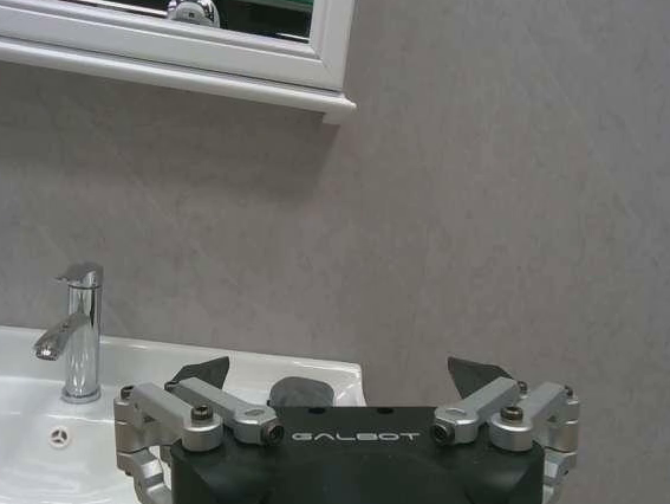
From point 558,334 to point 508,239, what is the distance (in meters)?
0.187

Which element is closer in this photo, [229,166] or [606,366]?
[229,166]

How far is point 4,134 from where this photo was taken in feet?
2.054

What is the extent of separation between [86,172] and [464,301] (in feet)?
1.999

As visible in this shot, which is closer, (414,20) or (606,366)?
(414,20)

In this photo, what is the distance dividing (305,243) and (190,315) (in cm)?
20.8

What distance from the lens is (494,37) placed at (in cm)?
69.5

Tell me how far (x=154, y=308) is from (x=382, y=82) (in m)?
0.483

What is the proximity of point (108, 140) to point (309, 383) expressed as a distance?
17.85 inches

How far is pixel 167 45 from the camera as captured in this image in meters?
0.537

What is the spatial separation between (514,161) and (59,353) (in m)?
0.683

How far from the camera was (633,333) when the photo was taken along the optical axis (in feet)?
2.588

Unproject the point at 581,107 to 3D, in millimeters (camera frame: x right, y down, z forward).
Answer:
(382, -225, 726)

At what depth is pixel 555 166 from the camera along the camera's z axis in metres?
0.735

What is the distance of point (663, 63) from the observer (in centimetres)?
73.1

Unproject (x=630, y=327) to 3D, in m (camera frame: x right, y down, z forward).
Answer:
(0.498, 0.127, 0.786)

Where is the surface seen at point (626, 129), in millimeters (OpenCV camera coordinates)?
(460, -193, 739)

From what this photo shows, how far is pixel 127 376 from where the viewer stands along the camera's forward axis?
2.194 ft

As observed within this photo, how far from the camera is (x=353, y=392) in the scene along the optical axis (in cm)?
68.6

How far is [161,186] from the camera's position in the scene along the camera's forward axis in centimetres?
66.4

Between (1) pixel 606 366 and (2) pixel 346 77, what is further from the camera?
(1) pixel 606 366
